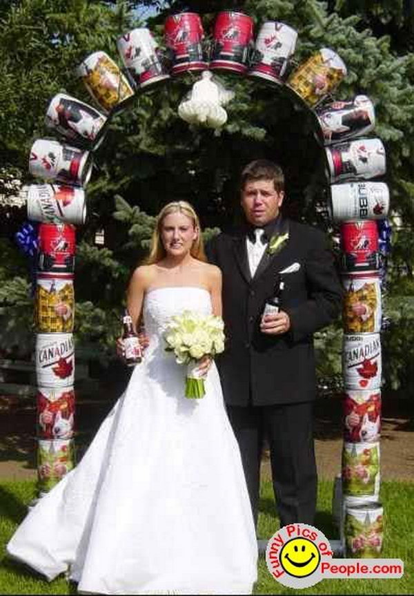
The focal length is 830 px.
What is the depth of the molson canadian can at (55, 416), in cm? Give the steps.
Opposite edges: (55, 388), (55, 439)
Physical size ≈ 30.6 cm
Apparent size = 439 - 388 = 51 px
Depth = focal length * physical size / apparent size = 830 * 30.6 / 51 = 498.0 cm
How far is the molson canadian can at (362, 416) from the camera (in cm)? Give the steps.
Opposite edges: (362, 391), (362, 441)
Physical size ≈ 29.7 cm
Apparent size = 441 - 391 = 50 px
Depth = focal length * physical size / apparent size = 830 * 29.7 / 50 = 493.0 cm
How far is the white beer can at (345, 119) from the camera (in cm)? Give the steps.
Opposite edges: (318, 126), (375, 111)
Physical size ≈ 34.2 cm
Apparent size = sqrt((375 - 318)^2 + (126 - 111)^2) = 59 px
Depth = focal length * physical size / apparent size = 830 * 34.2 / 59 = 481.1 cm
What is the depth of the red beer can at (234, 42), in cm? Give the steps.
Opposite edges: (231, 11), (231, 71)
Physical size ≈ 35.8 cm
Apparent size = 71 - 11 = 60 px
Depth = focal length * physical size / apparent size = 830 * 35.8 / 60 = 495.2 cm
